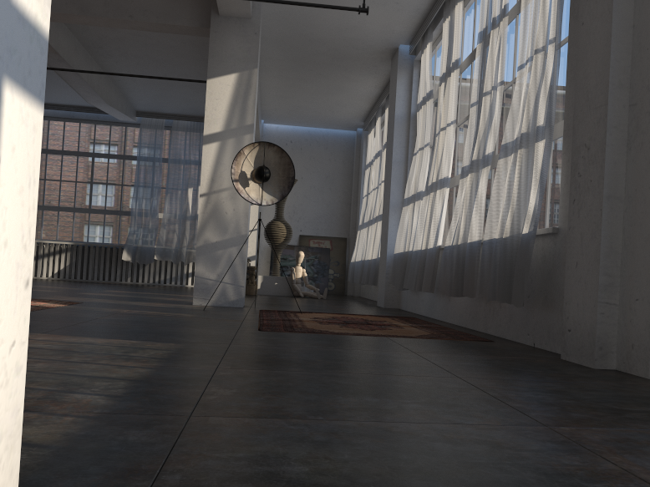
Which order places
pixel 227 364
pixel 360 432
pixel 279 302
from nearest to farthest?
pixel 360 432 < pixel 227 364 < pixel 279 302

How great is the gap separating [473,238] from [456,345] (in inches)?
65.8

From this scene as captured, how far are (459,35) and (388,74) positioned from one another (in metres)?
4.52

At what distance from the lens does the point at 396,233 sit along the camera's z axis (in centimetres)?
1117

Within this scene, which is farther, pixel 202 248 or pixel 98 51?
pixel 98 51

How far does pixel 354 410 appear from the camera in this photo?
7.91 feet

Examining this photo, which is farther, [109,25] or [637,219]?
[109,25]

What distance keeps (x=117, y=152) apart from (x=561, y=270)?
14.4m

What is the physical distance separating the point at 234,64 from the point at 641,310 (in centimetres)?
638

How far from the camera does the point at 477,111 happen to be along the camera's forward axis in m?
7.23

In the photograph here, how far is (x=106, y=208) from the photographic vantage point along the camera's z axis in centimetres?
1758

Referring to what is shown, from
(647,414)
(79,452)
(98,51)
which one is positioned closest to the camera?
(79,452)

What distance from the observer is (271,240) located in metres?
14.8

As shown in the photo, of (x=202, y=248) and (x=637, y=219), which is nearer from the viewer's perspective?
(x=637, y=219)

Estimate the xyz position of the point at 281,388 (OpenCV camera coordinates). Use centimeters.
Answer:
(-16, 55, 282)

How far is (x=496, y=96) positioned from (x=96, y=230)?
42.4 ft

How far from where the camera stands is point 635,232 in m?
3.94

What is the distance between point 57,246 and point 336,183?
6.55 metres

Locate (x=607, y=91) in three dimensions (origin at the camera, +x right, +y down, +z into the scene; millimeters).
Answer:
(1604, -864, 4128)

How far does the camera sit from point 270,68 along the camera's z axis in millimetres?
12969

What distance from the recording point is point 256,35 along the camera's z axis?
904 centimetres

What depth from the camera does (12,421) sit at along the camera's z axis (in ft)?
3.85

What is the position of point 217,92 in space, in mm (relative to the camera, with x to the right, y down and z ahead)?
(-1276, -1802, 8983)
